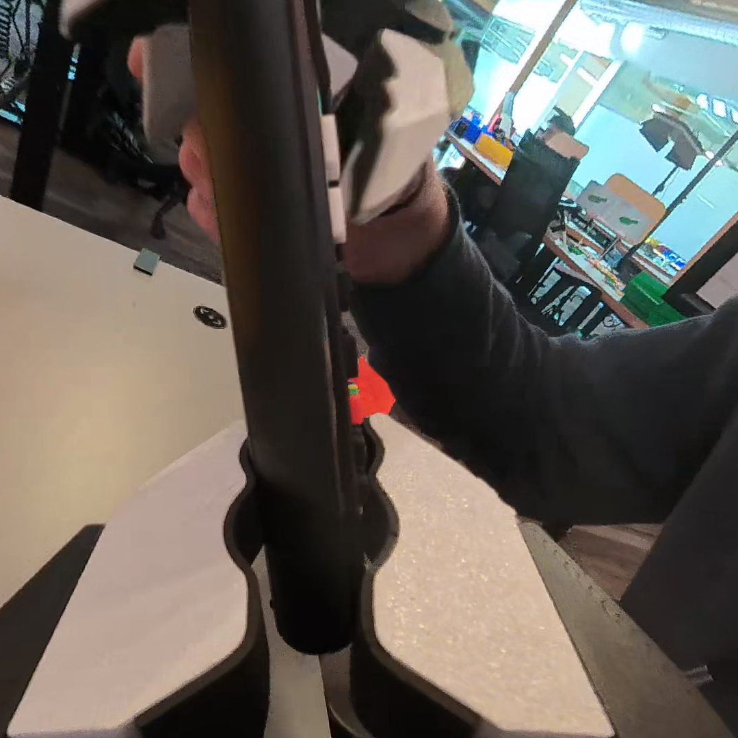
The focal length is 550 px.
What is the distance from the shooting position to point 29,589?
2.80 inches

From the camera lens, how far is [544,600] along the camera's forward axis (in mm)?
76

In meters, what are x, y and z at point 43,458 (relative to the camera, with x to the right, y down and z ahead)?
(-0.194, 0.056, 0.304)

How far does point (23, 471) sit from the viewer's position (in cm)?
29.0

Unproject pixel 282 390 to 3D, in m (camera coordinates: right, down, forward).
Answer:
(-0.015, 0.005, 0.089)

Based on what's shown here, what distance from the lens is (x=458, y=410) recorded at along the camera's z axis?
43.2 centimetres

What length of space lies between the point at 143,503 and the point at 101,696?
0.127 feet

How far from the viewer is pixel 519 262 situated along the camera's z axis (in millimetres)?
2553

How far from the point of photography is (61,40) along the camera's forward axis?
1417 mm

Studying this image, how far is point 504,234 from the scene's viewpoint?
8.777 feet

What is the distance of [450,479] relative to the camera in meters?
0.102

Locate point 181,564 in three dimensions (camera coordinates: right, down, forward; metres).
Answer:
(-0.029, 0.031, 0.078)

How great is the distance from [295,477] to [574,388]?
391 mm

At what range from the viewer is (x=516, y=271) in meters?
2.552

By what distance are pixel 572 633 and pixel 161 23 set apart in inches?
6.81
